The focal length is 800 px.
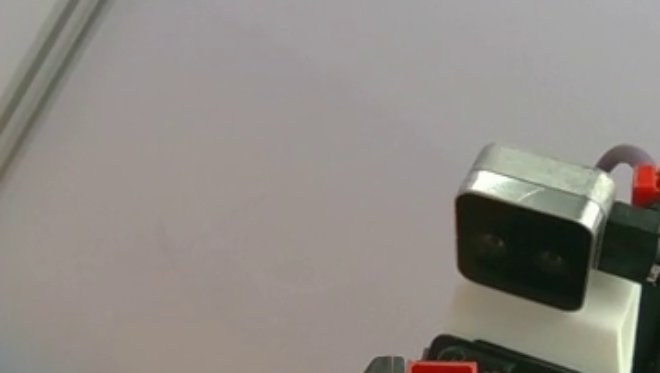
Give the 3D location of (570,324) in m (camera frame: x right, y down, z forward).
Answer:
(0.072, 0.041, 0.227)

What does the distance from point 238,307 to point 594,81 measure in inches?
14.84

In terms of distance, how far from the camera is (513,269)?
0.23 metres

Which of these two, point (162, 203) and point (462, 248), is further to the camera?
point (162, 203)

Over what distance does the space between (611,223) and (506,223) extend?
2.9 cm

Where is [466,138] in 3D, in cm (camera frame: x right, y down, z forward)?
(12.0, -4.1, 69.7)

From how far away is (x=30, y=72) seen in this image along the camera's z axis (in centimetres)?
81.6

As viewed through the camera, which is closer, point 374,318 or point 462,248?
point 462,248

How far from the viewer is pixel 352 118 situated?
0.73 metres

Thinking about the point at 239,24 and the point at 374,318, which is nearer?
the point at 374,318

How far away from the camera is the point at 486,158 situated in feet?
0.76

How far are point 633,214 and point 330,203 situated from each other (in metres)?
0.52

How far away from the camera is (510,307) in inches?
9.23

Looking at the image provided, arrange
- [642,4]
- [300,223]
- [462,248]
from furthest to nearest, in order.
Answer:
[300,223], [642,4], [462,248]

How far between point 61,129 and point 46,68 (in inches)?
2.25

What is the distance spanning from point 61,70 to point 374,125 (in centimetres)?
31.4

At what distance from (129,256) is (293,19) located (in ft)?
0.89

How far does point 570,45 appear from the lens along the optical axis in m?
0.68

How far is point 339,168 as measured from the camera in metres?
0.73

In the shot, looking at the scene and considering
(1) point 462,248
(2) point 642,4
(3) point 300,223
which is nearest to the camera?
(1) point 462,248

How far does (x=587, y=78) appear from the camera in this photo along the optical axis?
669 millimetres

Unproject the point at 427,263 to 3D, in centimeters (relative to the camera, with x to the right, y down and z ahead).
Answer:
(8.7, 6.8, 69.4)

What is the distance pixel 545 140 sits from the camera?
2.210 ft
